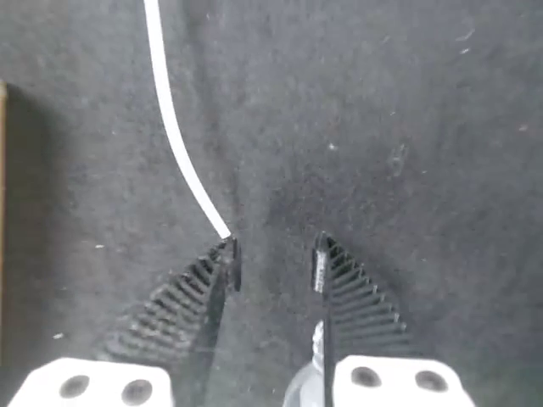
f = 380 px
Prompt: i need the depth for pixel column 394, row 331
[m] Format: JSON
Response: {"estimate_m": 0.089}

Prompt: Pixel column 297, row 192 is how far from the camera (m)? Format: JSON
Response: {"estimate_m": 0.137}

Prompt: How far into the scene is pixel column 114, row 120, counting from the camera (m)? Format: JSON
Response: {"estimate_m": 0.140}

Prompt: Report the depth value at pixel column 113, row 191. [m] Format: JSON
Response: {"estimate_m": 0.146}

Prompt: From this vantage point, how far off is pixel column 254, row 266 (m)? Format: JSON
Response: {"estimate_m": 0.145}

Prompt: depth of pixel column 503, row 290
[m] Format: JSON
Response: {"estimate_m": 0.133}

